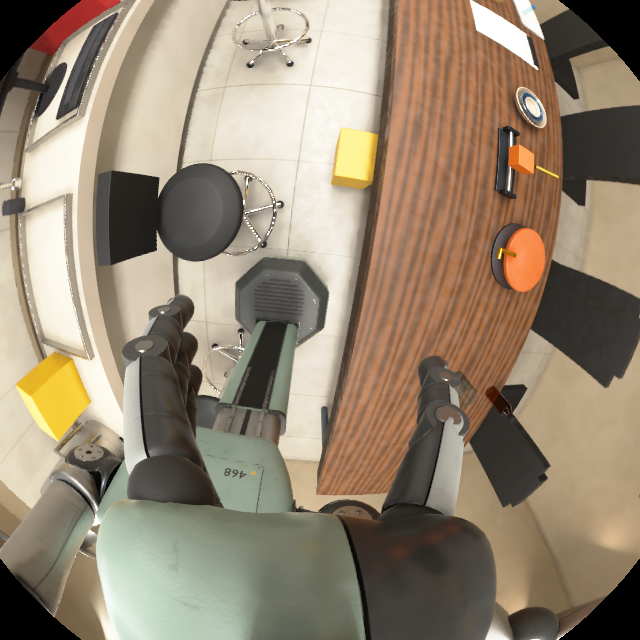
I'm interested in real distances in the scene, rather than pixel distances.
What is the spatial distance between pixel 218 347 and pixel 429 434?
148.8 cm

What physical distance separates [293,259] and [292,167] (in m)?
0.561

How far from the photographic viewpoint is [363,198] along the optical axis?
1279mm

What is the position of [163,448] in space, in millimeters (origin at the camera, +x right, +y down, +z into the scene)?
(-31, 26, 36)

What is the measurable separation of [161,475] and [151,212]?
0.859 metres

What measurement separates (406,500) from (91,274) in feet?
3.342

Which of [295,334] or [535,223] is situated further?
[295,334]

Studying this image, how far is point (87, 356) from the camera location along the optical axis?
609 mm

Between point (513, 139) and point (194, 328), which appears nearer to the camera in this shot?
point (513, 139)

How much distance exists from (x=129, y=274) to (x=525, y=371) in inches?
131.93

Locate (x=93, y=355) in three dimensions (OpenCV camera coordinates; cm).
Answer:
(-88.9, 13.9, 63.9)

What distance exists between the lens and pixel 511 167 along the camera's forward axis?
20.49 inches

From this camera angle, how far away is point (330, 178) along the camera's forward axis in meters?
1.229

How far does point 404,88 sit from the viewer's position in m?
0.468

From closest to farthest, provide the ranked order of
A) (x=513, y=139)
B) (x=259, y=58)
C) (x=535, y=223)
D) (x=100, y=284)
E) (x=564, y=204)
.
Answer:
(x=513, y=139) → (x=535, y=223) → (x=100, y=284) → (x=259, y=58) → (x=564, y=204)

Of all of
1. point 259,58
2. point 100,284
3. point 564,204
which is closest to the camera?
point 100,284

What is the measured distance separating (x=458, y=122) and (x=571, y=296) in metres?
0.946

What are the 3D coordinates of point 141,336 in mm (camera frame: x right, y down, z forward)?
(-65, 6, 70)

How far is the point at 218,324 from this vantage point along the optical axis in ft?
5.202

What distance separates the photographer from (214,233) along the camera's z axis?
27.68 inches

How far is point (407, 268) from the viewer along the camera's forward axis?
0.713m

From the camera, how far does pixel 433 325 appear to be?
795 millimetres

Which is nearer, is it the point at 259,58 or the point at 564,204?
the point at 259,58
